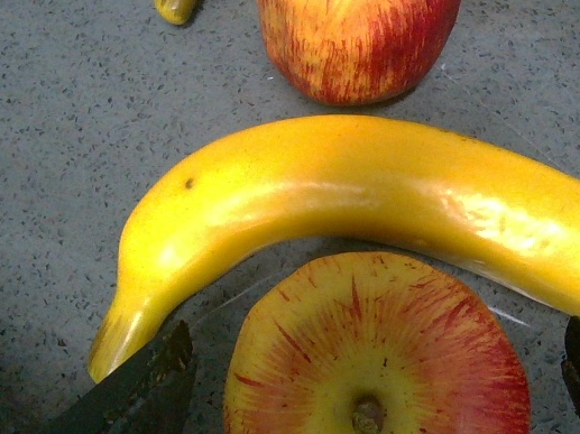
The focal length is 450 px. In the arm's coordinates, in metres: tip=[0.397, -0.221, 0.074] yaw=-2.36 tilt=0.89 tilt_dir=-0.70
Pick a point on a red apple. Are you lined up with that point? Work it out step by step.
Red apple: pixel (378, 387)
Where the gripper would land if lowered straight down: (367, 325)
Error right in the image ~ 0.002 m
Error up in the image ~ -0.013 m
Image right, in the arm's axes = (cos(yaw), sin(yaw)) = (cos(-2.36), sin(-2.36)) = (-0.710, -0.704)
Image up, in the arm's axes = (-sin(yaw), cos(yaw)) = (0.704, -0.710)
Move = error right * image right + error up * image up = 0.002 * (-0.710, -0.704) + (-0.013) * (0.704, -0.710) = (-0.011, 0.008) m
Goal = tip + move = (0.397, -0.221) + (-0.011, 0.008) = (0.386, -0.213) m
Distance to move = sqrt((-0.011)**2 + 0.008**2) = 0.014 m
Lined up (within 0.02 m)? 0.014 < 0.02, so yes
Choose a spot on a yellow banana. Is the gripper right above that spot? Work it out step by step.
Yellow banana: pixel (396, 196)
Where the gripper would land if lowered straight down: (367, 325)
Error right in the image ~ 0.010 m
Error up in the image ~ 0.040 m
Image right, in the arm's axes = (cos(yaw), sin(yaw)) = (cos(-2.36), sin(-2.36)) = (-0.710, -0.704)
Image up, in the arm's axes = (-sin(yaw), cos(yaw)) = (0.704, -0.710)
Move = error right * image right + error up * image up = 0.010 * (-0.710, -0.704) + 0.040 * (0.704, -0.710) = (0.021, -0.035) m
Goal = tip + move = (0.397, -0.221) + (0.021, -0.035) = (0.418, -0.256) m
Distance to move = sqrt(0.021**2 + (-0.035)**2) = 0.041 m
Lined up (within 0.02 m)? 0.041 >= 0.02, so no
